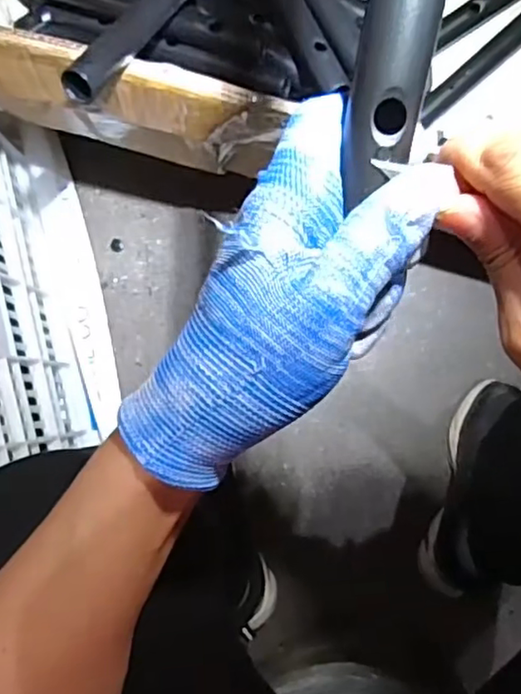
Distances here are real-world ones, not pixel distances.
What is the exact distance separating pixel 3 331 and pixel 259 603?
40.3 cm

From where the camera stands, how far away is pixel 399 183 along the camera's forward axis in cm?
19.2

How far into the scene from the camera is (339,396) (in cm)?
73.4

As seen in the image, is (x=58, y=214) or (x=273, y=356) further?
(x=58, y=214)

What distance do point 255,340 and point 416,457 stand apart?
611 mm

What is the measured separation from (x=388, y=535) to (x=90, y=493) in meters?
0.601

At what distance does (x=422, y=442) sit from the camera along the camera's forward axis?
741 mm

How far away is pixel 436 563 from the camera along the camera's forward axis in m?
0.672

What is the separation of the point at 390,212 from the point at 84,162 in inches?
26.05

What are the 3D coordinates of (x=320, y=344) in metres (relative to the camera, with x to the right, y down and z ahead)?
(0.018, 0.000, 0.181)

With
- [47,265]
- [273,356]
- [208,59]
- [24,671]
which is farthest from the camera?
[47,265]

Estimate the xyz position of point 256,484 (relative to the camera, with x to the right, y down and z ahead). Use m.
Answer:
(-0.004, 0.173, 0.733)

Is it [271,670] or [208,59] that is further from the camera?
[271,670]

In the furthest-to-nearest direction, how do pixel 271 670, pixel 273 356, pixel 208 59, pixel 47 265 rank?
pixel 47 265 > pixel 271 670 > pixel 208 59 > pixel 273 356

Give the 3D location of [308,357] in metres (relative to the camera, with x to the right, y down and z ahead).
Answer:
(0.015, 0.004, 0.181)

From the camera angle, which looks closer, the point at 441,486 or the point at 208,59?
the point at 208,59

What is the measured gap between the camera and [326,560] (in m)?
0.723

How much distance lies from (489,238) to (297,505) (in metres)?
0.586

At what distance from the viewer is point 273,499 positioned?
0.732 meters

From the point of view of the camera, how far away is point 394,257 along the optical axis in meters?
0.189

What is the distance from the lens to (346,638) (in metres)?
0.680

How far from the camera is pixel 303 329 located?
7.05 inches

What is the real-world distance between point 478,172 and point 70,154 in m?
0.675
